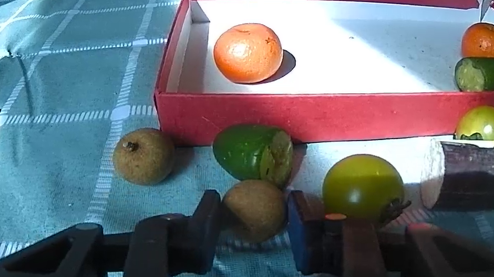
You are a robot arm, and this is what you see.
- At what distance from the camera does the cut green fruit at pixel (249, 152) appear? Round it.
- 17 cm.
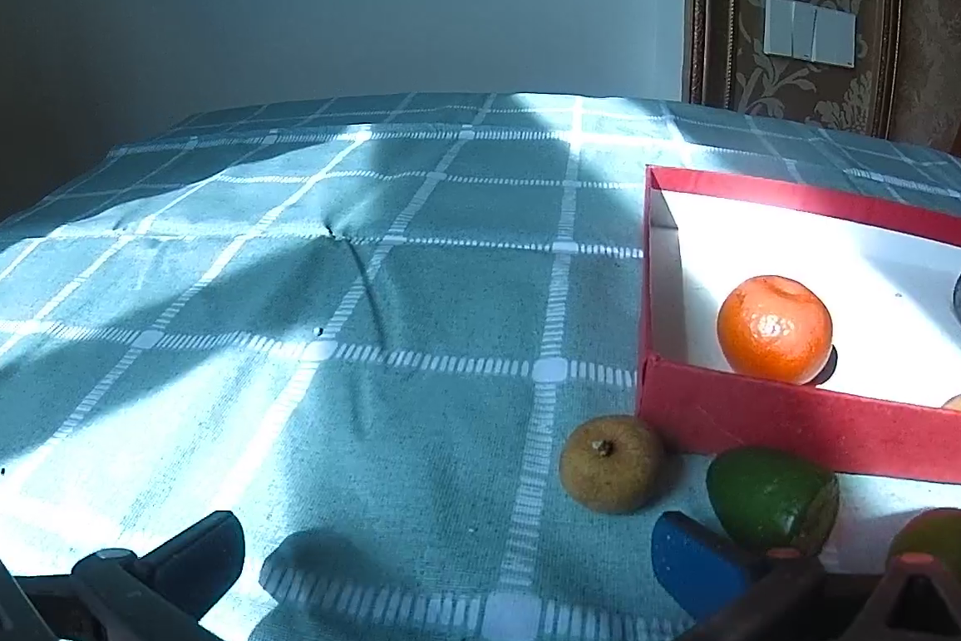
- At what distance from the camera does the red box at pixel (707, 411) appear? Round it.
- 17 cm.
